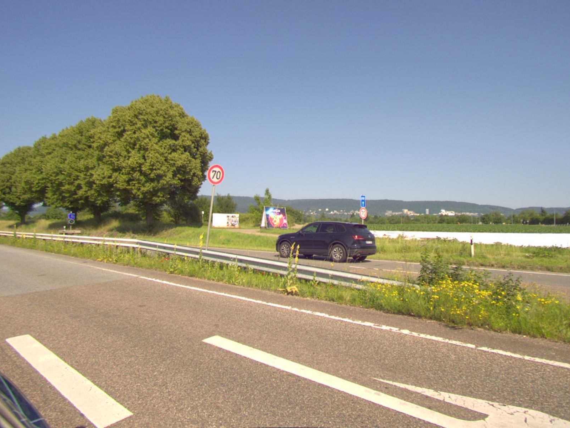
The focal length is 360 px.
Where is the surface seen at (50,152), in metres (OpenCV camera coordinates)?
(-37.67, -9.64, 57.70)

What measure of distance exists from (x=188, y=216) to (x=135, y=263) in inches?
1744

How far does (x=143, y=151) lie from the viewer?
38.7 m

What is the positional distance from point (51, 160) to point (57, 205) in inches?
289

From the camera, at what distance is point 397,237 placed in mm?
13143

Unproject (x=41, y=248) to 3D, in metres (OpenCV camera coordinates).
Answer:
(-12.54, 1.74, 18.44)

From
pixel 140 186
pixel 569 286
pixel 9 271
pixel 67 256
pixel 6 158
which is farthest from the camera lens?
pixel 6 158

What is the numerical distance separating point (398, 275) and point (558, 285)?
3880 millimetres

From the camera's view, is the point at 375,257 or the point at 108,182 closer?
the point at 375,257

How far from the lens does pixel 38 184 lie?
5518 centimetres

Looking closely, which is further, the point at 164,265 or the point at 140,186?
the point at 140,186

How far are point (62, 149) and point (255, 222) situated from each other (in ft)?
99.8

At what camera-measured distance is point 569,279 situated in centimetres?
1002

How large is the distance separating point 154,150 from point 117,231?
53.1 ft

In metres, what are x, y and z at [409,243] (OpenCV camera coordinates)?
(4.83, 1.09, 13.72)

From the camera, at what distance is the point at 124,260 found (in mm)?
12437

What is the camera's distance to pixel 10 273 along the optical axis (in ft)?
33.7

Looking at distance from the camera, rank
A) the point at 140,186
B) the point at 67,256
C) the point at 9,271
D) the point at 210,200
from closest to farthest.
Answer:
1. the point at 9,271
2. the point at 67,256
3. the point at 140,186
4. the point at 210,200

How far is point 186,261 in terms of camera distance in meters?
10.4

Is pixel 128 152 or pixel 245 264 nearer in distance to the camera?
pixel 245 264

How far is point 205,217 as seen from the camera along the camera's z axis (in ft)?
190

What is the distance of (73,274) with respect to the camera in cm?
981

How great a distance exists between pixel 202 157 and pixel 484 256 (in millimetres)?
35079
